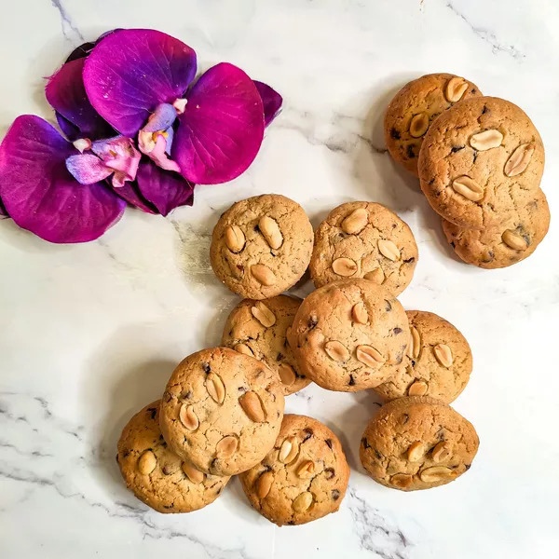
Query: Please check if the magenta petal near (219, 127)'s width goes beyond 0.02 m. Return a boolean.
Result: true
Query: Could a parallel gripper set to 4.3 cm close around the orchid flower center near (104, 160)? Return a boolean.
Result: true
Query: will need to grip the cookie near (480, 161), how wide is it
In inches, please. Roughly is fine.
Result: 2 in
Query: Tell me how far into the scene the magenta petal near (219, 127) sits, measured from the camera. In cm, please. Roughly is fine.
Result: 39 cm
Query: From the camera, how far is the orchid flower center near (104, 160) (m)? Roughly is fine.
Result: 0.39 m
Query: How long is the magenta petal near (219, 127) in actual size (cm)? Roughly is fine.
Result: 6 cm
